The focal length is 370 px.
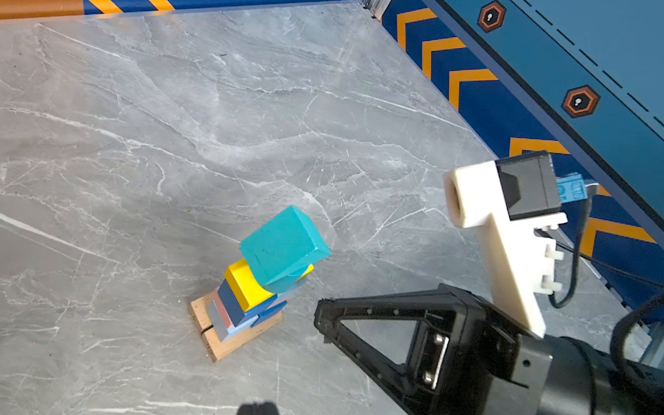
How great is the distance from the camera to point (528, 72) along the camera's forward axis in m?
0.700

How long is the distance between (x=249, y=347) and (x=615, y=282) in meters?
0.630

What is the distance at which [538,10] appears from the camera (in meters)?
0.667

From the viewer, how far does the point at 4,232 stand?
0.268m

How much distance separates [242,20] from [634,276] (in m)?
0.724

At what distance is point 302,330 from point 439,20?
65.4cm

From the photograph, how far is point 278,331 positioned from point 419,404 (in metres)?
0.167

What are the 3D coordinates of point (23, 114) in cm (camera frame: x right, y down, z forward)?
(-32.1, -9.1, 32.6)

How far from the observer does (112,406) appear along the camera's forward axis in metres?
0.251

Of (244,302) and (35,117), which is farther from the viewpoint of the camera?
(35,117)

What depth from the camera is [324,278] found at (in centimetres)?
40.2

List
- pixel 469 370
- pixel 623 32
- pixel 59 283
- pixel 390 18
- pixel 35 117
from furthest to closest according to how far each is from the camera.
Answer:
pixel 390 18 > pixel 623 32 > pixel 35 117 > pixel 59 283 > pixel 469 370

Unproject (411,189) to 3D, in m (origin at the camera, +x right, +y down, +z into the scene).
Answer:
(0.103, -0.023, 0.544)

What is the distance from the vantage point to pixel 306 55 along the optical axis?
60.0 cm

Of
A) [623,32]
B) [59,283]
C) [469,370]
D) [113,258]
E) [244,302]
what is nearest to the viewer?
[469,370]

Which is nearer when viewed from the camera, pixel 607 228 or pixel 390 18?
pixel 607 228

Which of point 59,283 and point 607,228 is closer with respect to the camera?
point 59,283

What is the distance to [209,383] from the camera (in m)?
0.293

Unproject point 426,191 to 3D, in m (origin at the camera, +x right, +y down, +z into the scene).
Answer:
(0.126, -0.021, 0.557)

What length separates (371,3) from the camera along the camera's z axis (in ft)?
2.711

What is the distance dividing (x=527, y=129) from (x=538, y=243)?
56.7cm

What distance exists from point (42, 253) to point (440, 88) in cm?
75.2

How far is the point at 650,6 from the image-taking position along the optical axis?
0.593m
